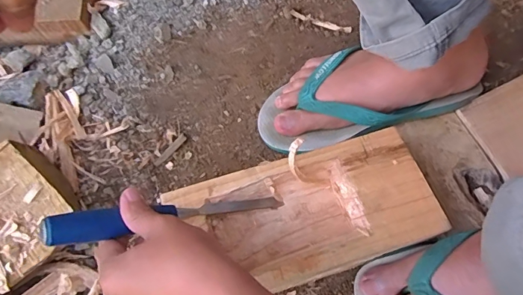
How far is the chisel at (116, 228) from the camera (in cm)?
38.5
